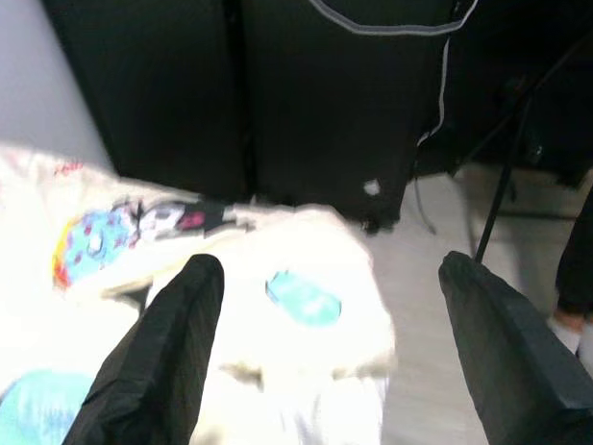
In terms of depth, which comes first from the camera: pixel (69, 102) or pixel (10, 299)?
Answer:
It looks like pixel (10, 299) is nearer.
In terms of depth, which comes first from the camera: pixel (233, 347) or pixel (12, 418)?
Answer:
It looks like pixel (12, 418) is nearer.
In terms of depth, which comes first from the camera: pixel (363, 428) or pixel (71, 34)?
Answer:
It looks like pixel (363, 428) is nearer.
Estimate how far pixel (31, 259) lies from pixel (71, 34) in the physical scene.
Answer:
Estimated: 28.5 inches.
